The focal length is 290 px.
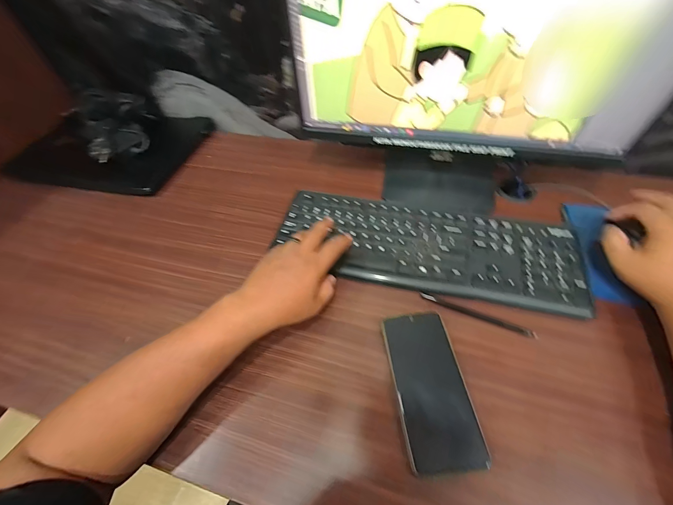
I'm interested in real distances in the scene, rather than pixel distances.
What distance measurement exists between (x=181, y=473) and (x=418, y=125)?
0.538 m

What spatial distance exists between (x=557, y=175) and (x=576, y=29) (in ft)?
0.873

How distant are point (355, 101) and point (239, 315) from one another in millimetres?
359

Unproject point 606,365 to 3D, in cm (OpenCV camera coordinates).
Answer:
(31.0, 12.9, 32.7)

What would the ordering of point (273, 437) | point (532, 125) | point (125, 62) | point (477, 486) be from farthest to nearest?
point (125, 62) → point (532, 125) → point (273, 437) → point (477, 486)

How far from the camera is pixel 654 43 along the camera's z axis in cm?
31.8

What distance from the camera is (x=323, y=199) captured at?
1.610ft

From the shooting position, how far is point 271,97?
60.4 centimetres

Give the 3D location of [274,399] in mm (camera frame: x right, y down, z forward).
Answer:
(-72, 172, 333)

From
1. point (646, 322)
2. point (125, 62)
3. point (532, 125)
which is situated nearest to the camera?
point (646, 322)

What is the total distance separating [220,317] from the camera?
296mm

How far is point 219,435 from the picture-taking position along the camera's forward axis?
1.031 feet

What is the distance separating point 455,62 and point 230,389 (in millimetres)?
500

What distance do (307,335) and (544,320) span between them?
30.0 centimetres

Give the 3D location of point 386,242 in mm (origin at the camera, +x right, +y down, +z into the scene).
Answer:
(75, -16, 430)

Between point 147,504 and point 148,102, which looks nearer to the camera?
point 148,102

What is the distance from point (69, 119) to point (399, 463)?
3.168 feet

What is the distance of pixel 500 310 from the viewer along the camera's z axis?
14.60 inches

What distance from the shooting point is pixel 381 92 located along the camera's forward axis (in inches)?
16.71

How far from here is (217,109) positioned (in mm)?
673

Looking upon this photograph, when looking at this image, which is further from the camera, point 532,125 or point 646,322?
point 532,125

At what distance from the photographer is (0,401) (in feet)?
2.214

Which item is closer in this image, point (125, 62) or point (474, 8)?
point (474, 8)
